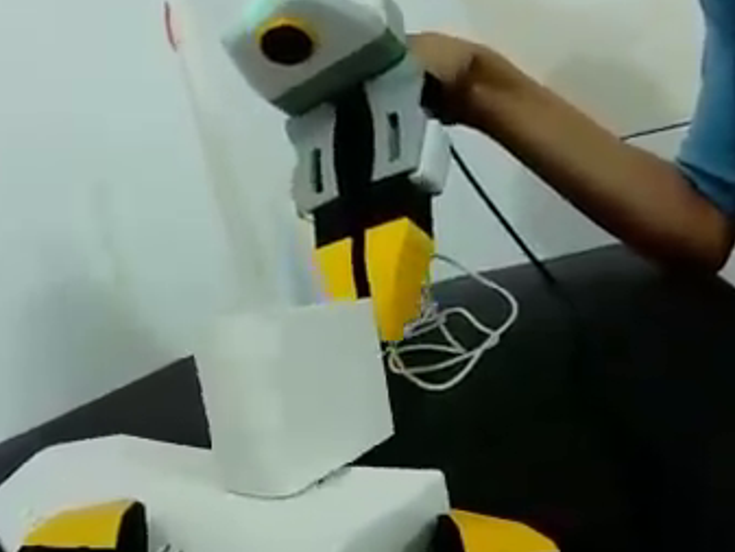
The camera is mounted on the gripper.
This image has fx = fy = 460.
<question>Depth comparison between the surface at 419,101 and the surface at 158,14: which is farther?
(A) the surface at 158,14
(B) the surface at 419,101</question>
<answer>(A)</answer>
<question>What's the as-the-crow-flies distance from the surface at 310,258 to the surface at 531,302?
(A) 50cm
(B) 25cm</question>
<answer>(A)</answer>
<question>depth of the surface at 310,258
(A) 246cm
(B) 84cm
(C) 144cm</question>
<answer>(B)</answer>
<question>How much deeper does the surface at 92,332 sit in the image than the surface at 121,448?
(A) 25cm
(B) 36cm</question>
<answer>(B)</answer>
